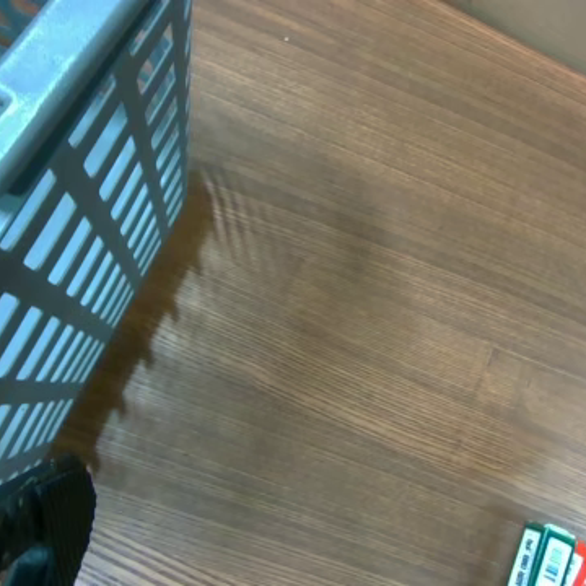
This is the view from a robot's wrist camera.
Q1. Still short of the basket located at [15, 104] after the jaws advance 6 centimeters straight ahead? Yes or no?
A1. no

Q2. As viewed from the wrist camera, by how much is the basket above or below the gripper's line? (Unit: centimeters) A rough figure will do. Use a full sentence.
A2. In the gripper frame, the vertical correction needed to align with the basket is 6 centimeters up.

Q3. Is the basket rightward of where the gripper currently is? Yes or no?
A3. no

